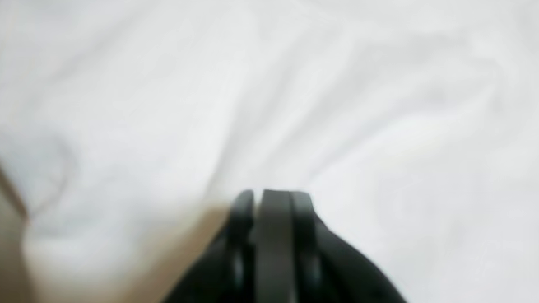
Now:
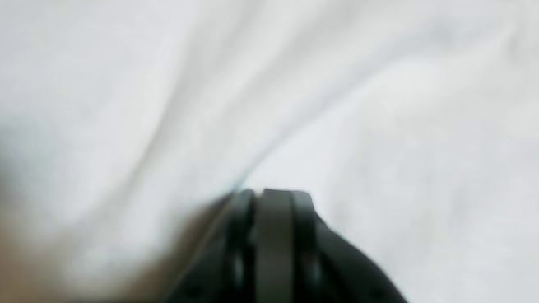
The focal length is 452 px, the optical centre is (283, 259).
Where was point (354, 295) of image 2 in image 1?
on the gripper
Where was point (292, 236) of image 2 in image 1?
on the gripper
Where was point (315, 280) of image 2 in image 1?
on the gripper
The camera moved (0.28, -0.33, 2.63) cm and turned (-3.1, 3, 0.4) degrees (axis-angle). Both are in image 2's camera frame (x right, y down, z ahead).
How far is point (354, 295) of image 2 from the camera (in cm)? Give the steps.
In image 1: it moves with the camera, so can't triangulate
Estimated depth ≈ 8.2 cm
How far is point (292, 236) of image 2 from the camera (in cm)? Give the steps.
In image 1: it moves with the camera, so can't triangulate
Estimated depth ≈ 9.3 cm
